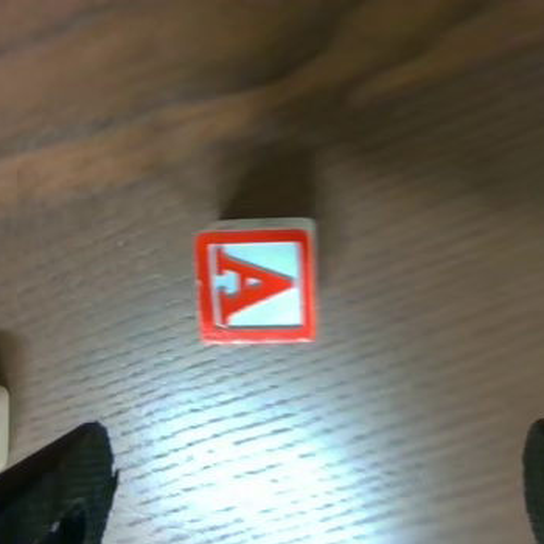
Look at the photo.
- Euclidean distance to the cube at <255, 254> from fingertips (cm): 5
